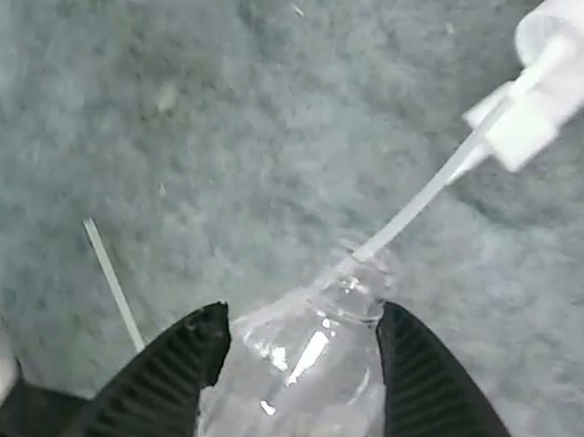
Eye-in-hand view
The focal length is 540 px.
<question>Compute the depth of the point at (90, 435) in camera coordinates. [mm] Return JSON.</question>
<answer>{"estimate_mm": 90}</answer>
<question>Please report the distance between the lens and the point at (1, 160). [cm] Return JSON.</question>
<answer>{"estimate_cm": 19.0}</answer>
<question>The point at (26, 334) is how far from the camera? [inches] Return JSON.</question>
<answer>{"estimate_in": 8.7}</answer>
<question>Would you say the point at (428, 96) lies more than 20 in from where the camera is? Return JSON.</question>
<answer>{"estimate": false}</answer>
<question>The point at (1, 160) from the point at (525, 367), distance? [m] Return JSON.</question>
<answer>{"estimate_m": 0.211}</answer>
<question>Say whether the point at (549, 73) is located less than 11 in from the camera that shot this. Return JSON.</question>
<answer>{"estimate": true}</answer>
